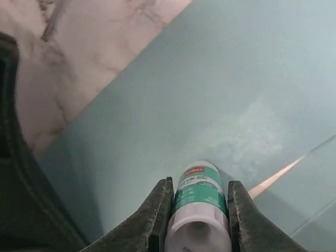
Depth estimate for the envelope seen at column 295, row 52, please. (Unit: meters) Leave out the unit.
0.161
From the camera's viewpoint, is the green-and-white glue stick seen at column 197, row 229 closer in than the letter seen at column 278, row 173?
Yes.
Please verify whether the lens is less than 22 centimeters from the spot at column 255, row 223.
Yes.
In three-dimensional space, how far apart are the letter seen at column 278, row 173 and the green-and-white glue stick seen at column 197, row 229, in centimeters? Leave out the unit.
7.2
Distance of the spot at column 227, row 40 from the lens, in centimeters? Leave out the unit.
17.1
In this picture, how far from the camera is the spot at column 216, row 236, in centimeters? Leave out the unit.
10.5
